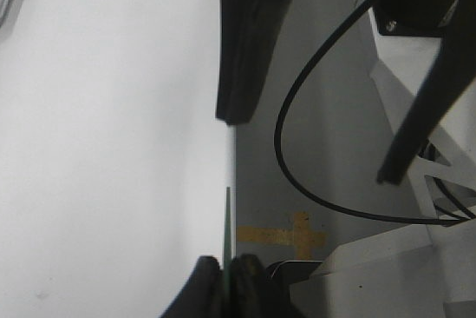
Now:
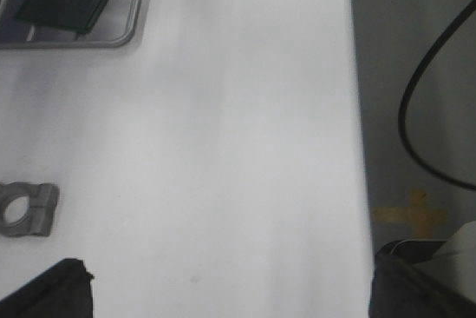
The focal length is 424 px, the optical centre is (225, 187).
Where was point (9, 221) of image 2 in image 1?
out of view
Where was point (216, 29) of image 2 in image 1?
[96, 30]
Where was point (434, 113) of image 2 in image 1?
[319, 144]
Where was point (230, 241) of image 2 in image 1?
[89, 253]
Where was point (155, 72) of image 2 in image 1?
[22, 66]
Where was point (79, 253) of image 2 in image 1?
out of view
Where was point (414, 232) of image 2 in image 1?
[297, 253]
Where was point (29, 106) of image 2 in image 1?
out of view
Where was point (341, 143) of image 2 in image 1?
[213, 158]
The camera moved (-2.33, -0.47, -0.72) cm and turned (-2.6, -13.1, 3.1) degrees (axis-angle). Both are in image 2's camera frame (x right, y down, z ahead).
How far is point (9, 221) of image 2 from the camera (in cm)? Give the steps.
In image 1: out of view, so can't triangulate
Depth by eye: about 30.7 cm
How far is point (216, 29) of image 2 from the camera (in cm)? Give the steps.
In image 1: (96, 30)
Lens distortion: small
With the camera's turn undone = (96, 30) rotated by (2.6, 13.1, -3.1) degrees = (187, 20)
Parallax in x = 187 - 216 = -29 px
Pixels from centre = 187 - 225 = -38 px
Depth = (focal length * move right - pixels from centre * move ahead) / parallax = (424 * (-2.33) - (-38) * (-0.72)) / (-29) = (-987.92 - 27.36) / (-29) = -1015.28 / (-29) = 35.0 cm
